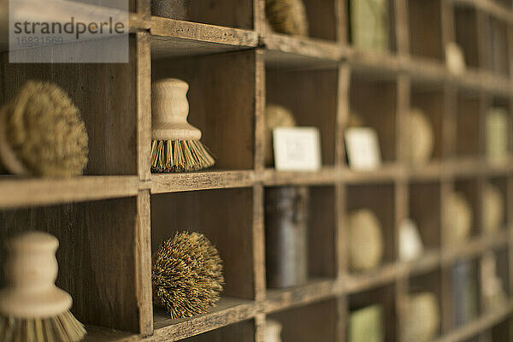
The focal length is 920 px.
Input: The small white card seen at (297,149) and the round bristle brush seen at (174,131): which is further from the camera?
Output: The small white card
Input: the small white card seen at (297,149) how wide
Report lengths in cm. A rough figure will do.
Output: 6 cm
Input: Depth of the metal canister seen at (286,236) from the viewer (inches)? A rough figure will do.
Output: 42 in
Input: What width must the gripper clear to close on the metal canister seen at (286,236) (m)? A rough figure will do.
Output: 0.05 m
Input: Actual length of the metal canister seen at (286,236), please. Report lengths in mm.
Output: 116 mm
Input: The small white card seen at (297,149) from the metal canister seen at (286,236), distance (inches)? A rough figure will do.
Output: 4 in
